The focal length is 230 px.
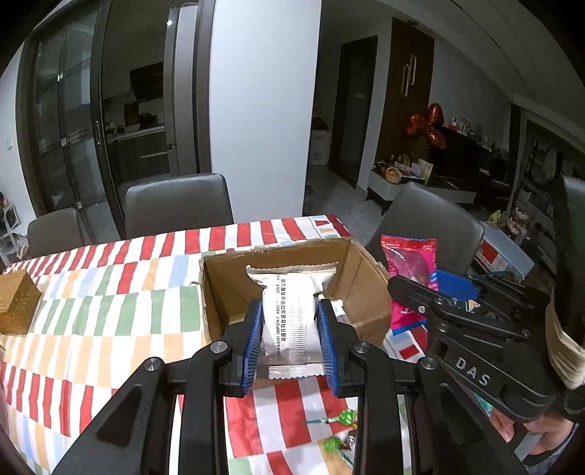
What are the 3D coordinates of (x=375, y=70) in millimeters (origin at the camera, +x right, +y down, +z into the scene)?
(987, -2045, 1836)

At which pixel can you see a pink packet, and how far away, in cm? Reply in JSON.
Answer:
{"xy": [410, 267], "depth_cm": 15.0}

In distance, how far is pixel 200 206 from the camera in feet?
2.216

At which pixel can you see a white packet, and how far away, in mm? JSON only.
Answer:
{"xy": [289, 318], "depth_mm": 112}

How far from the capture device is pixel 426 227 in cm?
67.3

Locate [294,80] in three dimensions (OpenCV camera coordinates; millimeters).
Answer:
(29, -947, 1008)

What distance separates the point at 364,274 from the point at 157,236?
1.800 feet

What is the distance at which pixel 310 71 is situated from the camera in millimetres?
987

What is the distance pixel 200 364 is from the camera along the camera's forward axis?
70mm

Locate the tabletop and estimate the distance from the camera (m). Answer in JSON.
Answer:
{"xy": [110, 329], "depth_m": 0.319}

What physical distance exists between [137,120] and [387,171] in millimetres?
3542

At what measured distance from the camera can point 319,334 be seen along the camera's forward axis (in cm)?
10.7

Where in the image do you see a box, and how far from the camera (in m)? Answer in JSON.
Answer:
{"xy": [228, 292], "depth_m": 0.336}

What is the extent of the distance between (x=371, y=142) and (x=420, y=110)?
0.782 m

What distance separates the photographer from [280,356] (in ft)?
0.343

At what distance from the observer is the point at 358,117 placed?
2.523m

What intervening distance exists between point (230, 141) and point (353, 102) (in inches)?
94.10

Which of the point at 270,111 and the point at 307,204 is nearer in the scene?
the point at 270,111

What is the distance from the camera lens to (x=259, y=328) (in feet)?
0.344

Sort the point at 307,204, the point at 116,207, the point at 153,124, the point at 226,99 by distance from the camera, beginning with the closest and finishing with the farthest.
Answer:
the point at 226,99 < the point at 116,207 < the point at 307,204 < the point at 153,124

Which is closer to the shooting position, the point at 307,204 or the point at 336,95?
the point at 307,204
